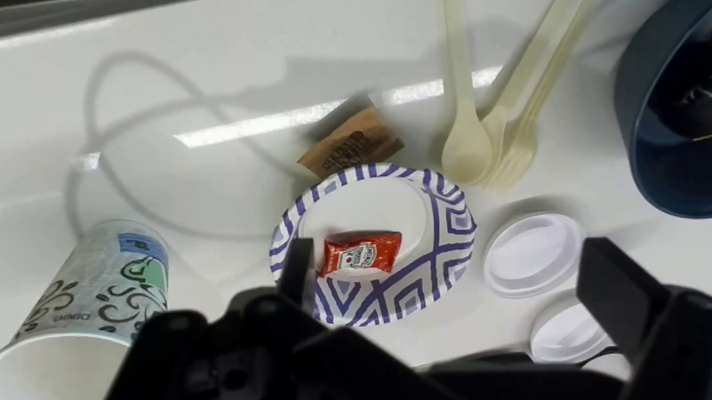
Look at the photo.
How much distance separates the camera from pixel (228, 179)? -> 34.7 cm
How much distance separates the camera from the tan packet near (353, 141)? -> 33.6 cm
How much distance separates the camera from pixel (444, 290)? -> 41.5 cm
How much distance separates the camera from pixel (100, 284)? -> 28.7 cm
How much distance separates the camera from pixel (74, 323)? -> 25.8 cm
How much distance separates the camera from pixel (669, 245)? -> 47.3 cm
